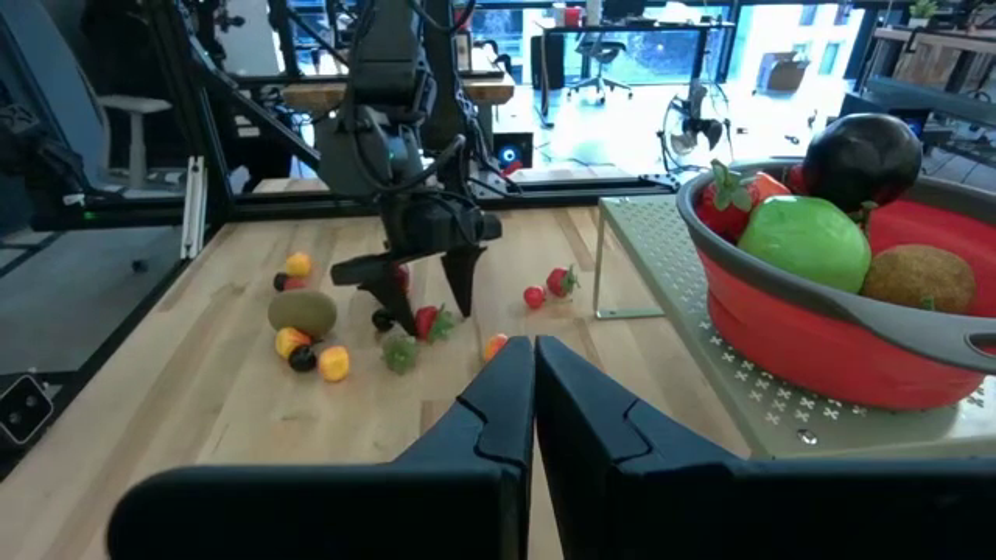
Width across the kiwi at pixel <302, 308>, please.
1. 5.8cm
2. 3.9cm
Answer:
2
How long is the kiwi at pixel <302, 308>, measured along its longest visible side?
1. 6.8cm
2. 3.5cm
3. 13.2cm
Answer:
1
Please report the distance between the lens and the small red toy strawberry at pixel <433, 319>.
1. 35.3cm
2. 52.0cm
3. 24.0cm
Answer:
2
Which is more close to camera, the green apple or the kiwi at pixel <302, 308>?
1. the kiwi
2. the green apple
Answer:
2
